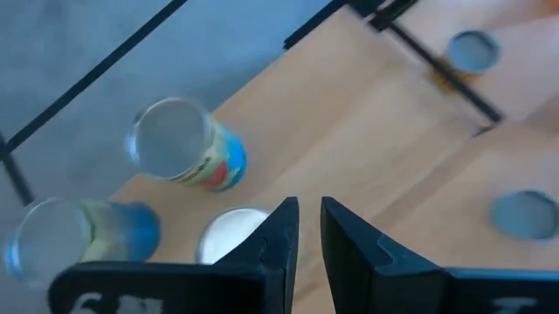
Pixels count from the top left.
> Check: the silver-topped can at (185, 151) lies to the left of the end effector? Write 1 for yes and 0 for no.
1
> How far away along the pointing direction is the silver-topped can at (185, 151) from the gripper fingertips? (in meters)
0.103 meters
